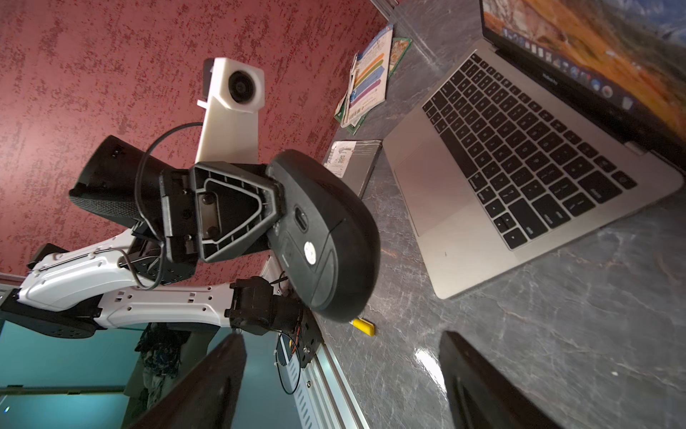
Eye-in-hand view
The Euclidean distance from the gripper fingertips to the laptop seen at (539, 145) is 0.29 m.
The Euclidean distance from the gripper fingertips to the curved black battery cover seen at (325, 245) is 0.04 m.
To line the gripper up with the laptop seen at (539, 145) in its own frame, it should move 0.21 m to the right and 0.03 m up.
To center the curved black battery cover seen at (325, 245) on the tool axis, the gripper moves 0.01 m to the left and 0.03 m up.
